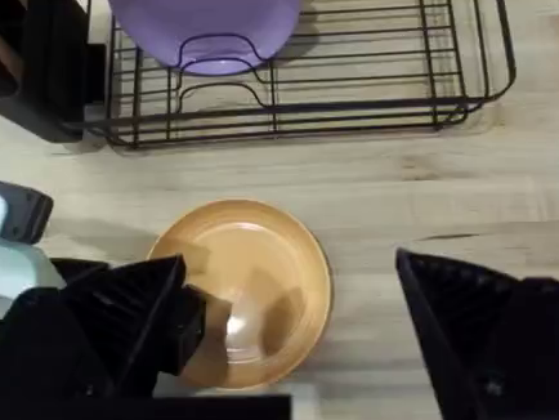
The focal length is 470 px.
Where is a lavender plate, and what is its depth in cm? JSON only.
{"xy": [210, 34], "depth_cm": 46.6}
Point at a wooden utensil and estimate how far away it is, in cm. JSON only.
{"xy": [8, 59], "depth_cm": 40.8}
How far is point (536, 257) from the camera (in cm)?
45.1
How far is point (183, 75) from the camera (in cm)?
51.3
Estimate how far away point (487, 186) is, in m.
0.469
